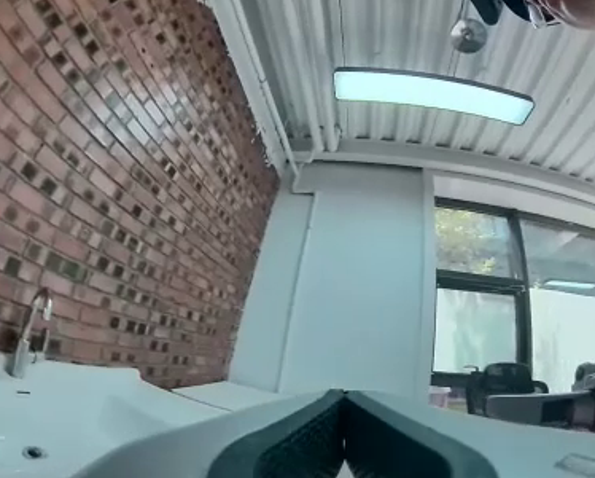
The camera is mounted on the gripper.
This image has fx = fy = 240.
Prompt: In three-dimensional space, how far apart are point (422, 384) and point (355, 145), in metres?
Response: around 2.02 meters

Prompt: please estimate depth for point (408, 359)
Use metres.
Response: around 1.32 meters

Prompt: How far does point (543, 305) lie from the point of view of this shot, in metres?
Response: around 1.45 meters

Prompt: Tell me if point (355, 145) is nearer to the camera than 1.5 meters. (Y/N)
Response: N

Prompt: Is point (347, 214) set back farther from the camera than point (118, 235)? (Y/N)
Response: Y

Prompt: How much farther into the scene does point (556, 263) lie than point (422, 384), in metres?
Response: around 0.38 meters

